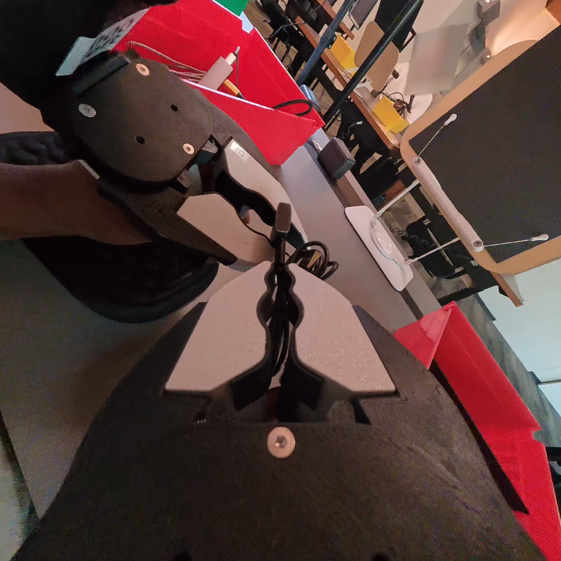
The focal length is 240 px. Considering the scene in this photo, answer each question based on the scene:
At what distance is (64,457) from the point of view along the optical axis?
136 mm

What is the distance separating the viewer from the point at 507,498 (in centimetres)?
26.2

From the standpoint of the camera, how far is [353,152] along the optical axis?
2.862m

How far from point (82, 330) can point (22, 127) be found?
19.2 cm

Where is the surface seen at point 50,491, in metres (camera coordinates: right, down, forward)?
(-0.125, 0.114, 0.127)

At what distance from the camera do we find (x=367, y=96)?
1787 mm

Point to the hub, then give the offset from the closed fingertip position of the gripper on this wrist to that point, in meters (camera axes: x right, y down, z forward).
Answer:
(282, 218), offset (0.002, -0.030, 0.000)

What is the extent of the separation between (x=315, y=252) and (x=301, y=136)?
1.071ft

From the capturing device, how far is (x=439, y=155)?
44.6 cm

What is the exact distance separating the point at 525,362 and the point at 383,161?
4204 mm

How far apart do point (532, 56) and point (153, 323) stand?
2.204 ft

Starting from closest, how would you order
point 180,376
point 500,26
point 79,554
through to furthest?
point 79,554 → point 180,376 → point 500,26

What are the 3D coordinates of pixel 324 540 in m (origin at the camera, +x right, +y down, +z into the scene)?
(0.007, 0.042, 0.038)

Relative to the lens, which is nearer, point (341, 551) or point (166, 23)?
point (341, 551)

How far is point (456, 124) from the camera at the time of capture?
16.96 inches

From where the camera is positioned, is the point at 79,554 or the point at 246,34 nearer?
the point at 79,554

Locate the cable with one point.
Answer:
(280, 242)

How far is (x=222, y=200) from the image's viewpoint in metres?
0.140

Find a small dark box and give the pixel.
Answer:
[335, 157]

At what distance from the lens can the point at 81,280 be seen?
0.169 meters
